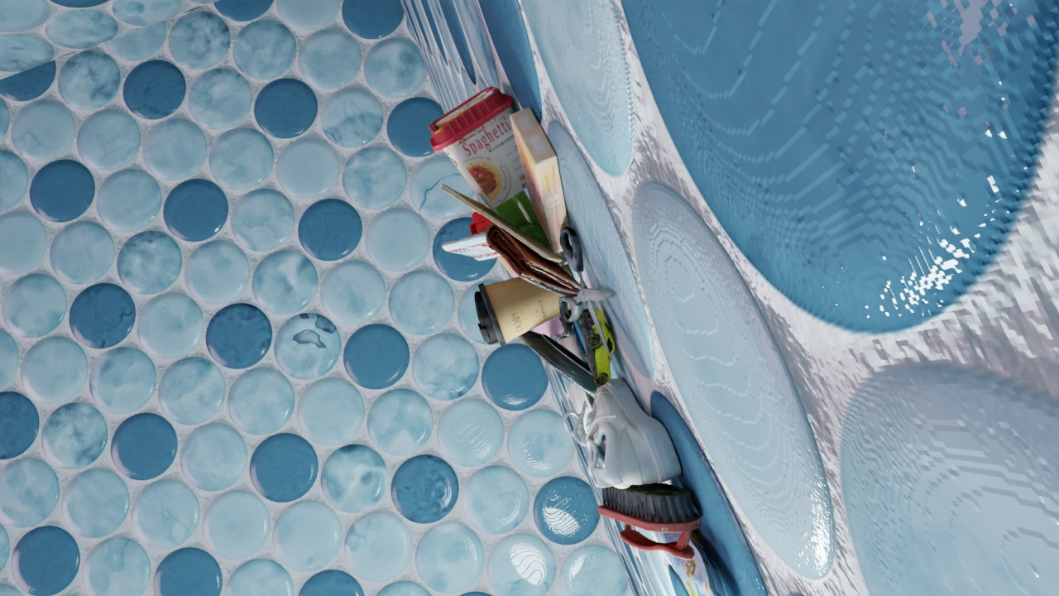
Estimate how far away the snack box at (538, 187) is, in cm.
86.3
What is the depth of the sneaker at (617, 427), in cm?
86.2
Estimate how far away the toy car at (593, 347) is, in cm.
88.4
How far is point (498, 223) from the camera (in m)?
0.92
